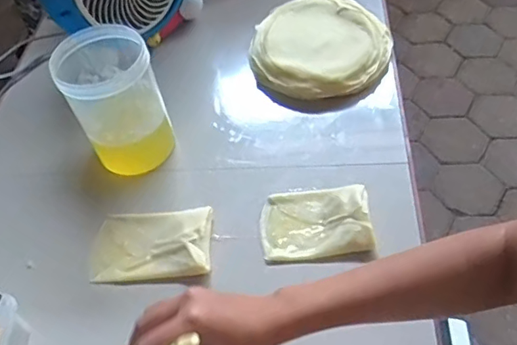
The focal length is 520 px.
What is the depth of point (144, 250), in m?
0.603
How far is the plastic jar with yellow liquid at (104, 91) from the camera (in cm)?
65.9
